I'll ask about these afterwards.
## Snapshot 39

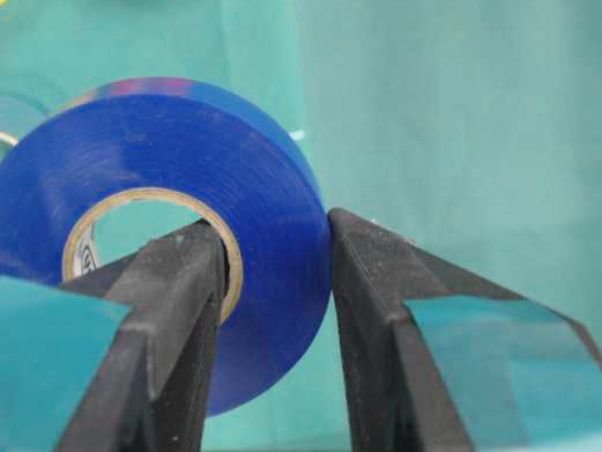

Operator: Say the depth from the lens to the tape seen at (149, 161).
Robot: 0.141 m
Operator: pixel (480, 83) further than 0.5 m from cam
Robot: No
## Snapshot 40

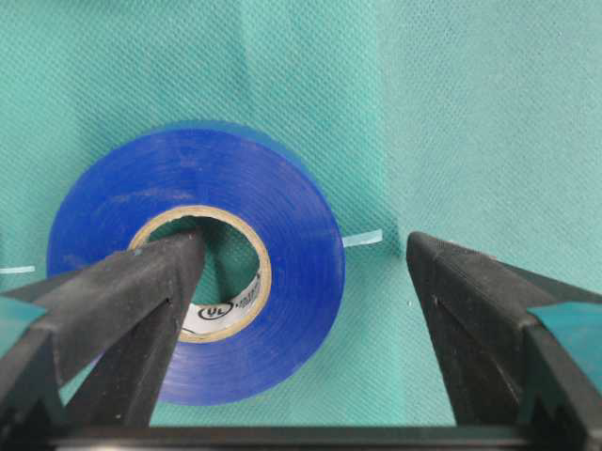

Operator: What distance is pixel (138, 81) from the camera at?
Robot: 0.161 m
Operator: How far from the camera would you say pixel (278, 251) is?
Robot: 0.149 m
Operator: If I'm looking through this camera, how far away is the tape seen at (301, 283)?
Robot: 0.152 m
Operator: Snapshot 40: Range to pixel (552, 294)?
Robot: 0.097 m
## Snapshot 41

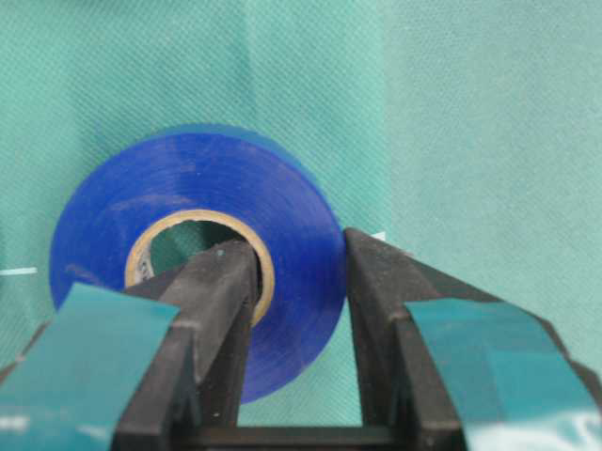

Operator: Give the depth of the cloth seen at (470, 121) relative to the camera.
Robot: 0.172 m
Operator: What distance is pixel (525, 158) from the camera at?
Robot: 0.176 m
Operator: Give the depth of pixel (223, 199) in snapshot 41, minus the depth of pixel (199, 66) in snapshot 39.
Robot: -0.208 m
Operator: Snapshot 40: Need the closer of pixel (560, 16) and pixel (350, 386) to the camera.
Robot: Pixel (560, 16)
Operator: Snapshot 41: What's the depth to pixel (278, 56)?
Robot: 0.162 m
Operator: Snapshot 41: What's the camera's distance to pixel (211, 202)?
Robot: 0.148 m
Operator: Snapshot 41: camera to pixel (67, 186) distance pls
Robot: 0.167 m
